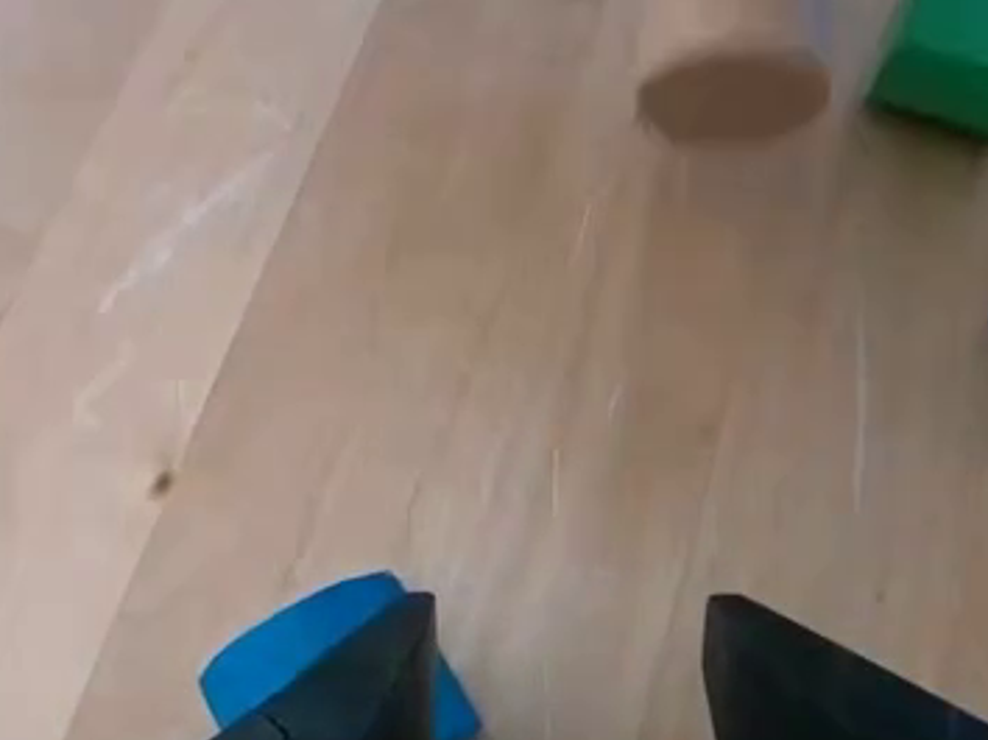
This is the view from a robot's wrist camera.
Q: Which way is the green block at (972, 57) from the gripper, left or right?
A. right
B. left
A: A
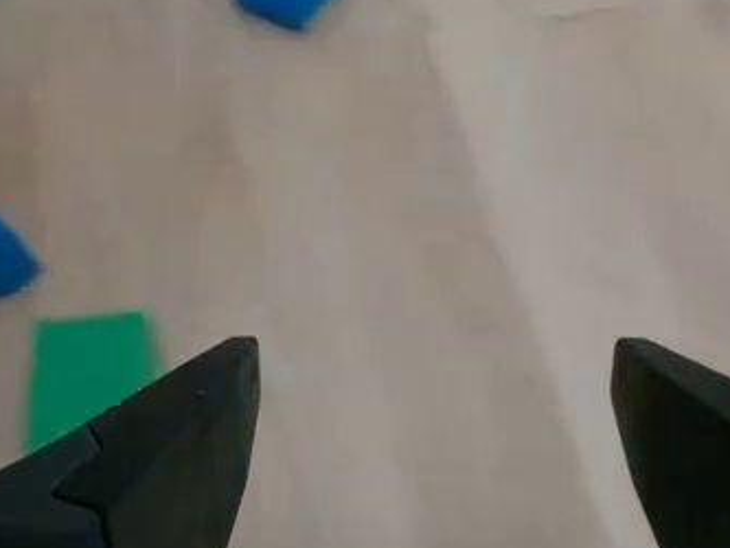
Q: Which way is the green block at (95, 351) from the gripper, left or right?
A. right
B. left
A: B
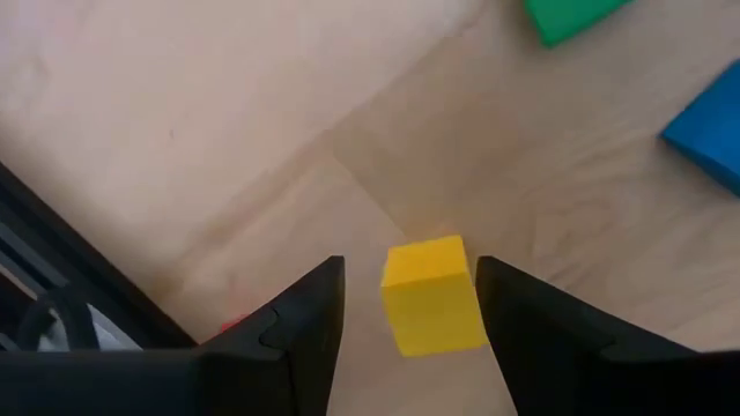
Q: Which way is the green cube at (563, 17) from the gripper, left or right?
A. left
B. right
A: B
